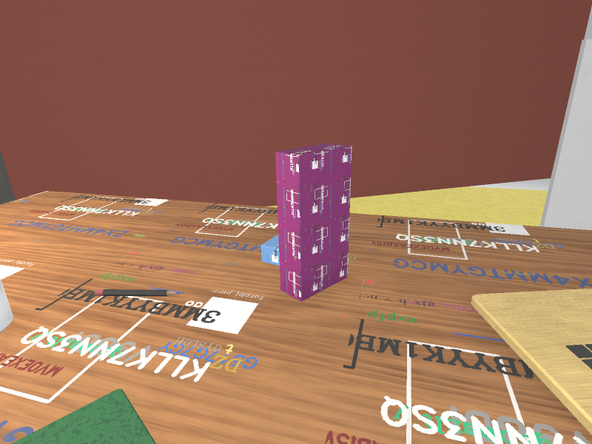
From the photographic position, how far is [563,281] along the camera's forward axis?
47.5cm

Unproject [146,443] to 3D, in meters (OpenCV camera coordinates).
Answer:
(-0.093, 0.137, 0.225)

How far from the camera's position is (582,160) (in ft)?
6.15

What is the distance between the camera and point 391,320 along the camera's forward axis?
404 millimetres

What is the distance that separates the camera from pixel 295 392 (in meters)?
0.31

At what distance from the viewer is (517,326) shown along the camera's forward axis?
0.37m

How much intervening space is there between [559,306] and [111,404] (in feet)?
1.46

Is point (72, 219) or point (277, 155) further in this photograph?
point (72, 219)

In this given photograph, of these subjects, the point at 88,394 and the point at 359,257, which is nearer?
the point at 88,394

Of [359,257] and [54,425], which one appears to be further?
[359,257]

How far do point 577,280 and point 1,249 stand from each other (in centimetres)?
87.5

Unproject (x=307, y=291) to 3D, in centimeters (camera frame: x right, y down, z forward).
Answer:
(1.4, 8.4, 44.4)

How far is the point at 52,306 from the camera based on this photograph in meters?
0.44

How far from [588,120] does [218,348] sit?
7.232ft

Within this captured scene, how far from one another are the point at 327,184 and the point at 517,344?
248 millimetres

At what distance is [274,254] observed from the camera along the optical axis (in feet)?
1.74

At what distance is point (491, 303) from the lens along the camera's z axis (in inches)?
16.10
